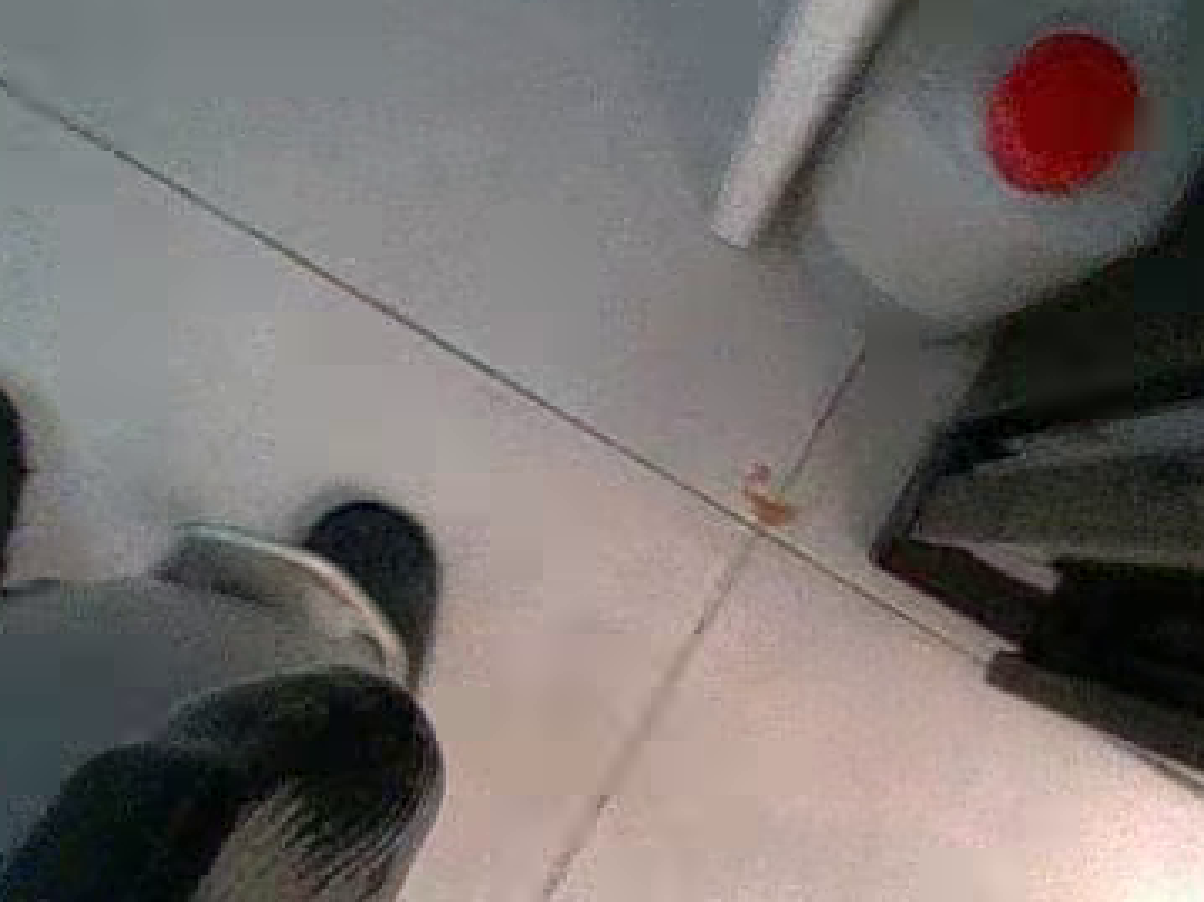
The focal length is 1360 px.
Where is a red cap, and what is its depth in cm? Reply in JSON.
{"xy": [1064, 102], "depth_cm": 40.6}
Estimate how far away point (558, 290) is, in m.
0.622
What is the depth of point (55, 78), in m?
0.595
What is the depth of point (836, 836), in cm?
65.5
